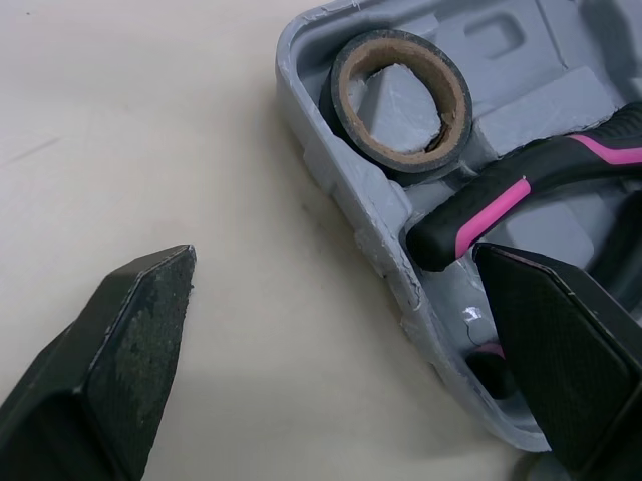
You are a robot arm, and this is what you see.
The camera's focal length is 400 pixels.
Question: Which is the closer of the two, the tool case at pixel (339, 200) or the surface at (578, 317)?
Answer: The surface at (578, 317)

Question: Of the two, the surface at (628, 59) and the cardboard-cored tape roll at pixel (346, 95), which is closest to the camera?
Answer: The cardboard-cored tape roll at pixel (346, 95)

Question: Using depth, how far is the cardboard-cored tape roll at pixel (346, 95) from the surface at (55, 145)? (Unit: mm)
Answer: 75 mm

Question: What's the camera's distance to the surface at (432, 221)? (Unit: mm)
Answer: 93 mm

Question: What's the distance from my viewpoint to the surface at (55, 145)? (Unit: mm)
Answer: 99 mm

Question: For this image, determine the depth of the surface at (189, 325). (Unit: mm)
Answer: 96 mm

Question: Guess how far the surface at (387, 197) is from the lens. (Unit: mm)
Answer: 94 mm

